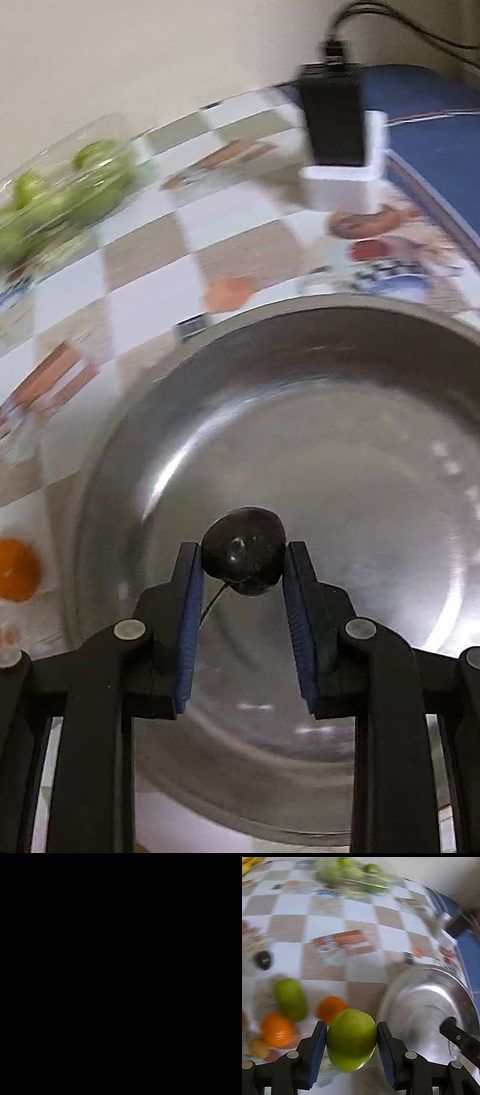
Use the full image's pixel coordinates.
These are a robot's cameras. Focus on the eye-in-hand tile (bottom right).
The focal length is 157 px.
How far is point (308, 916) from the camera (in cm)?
25.3
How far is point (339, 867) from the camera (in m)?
0.266
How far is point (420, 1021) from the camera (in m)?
0.230
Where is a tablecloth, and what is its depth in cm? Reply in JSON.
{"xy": [321, 926], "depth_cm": 25.1}
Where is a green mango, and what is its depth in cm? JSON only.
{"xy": [351, 1040], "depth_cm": 9.9}
